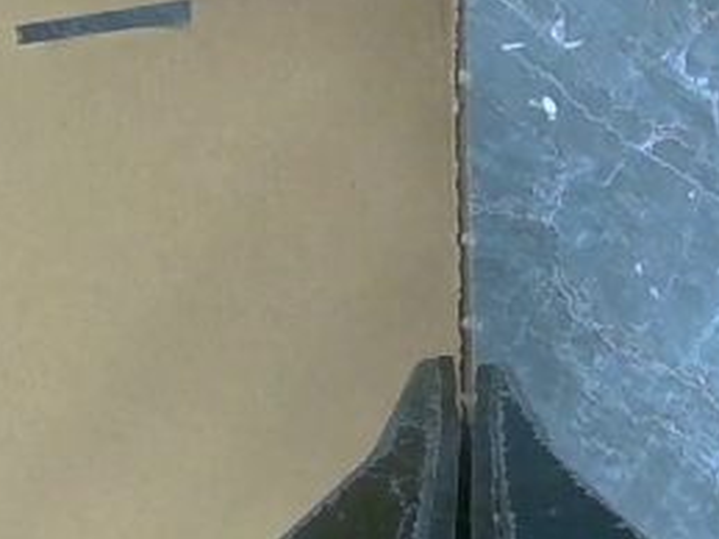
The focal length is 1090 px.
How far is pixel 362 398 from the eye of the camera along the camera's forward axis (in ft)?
0.624

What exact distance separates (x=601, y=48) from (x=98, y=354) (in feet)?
0.657

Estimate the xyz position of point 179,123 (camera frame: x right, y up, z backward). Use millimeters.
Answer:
(-34, 28, -210)

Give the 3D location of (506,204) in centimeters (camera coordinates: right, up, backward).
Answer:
(4.8, 2.1, -34.8)

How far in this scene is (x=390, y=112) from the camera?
0.577ft

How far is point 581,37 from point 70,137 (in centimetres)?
18.5

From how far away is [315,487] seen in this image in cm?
20.1

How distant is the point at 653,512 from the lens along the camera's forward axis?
0.374 metres

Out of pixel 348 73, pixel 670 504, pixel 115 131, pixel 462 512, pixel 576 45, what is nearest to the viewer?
pixel 462 512

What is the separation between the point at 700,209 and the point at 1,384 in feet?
0.766

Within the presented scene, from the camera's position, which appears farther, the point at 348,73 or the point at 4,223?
the point at 4,223

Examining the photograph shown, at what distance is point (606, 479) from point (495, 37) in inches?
6.05

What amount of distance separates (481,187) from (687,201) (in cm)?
7.9

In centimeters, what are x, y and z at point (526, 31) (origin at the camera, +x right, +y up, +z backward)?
(5.4, 7.7, -34.5)

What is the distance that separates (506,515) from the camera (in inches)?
3.61

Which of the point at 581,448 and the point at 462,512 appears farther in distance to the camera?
the point at 581,448

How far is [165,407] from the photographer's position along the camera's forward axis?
22.5 cm

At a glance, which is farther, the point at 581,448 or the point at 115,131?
the point at 581,448

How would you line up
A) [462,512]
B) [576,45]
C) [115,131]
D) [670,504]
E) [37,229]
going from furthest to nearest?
1. [670,504]
2. [576,45]
3. [37,229]
4. [115,131]
5. [462,512]

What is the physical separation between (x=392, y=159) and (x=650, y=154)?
8.21 inches

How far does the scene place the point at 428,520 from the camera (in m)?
0.092

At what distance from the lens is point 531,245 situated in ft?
1.154

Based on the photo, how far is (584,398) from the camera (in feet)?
1.189
